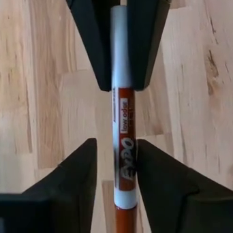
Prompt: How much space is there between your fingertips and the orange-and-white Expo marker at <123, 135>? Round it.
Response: The fingertips are 2 cm from the orange-and-white Expo marker at <123, 135>.

